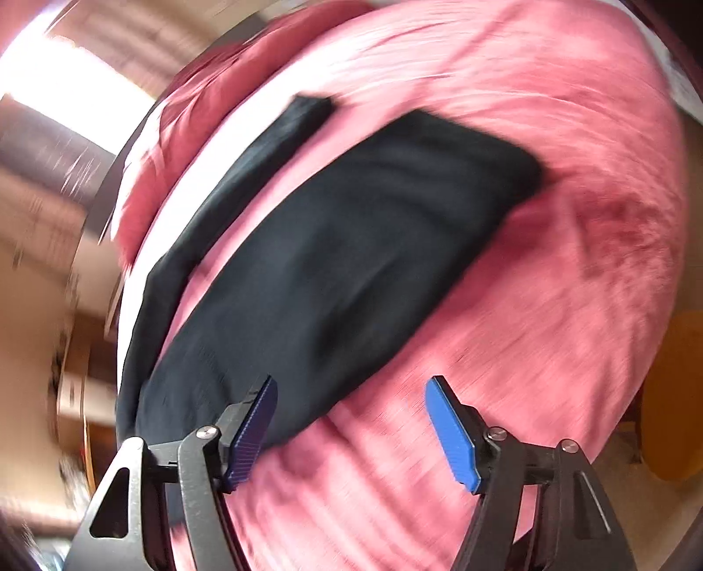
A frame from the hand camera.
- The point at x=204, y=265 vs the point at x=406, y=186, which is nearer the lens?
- The point at x=406, y=186.
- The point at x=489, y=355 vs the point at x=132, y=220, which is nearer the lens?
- The point at x=489, y=355.
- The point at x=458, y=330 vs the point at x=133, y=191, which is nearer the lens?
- The point at x=458, y=330.
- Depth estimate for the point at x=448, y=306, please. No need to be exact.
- 13 cm.
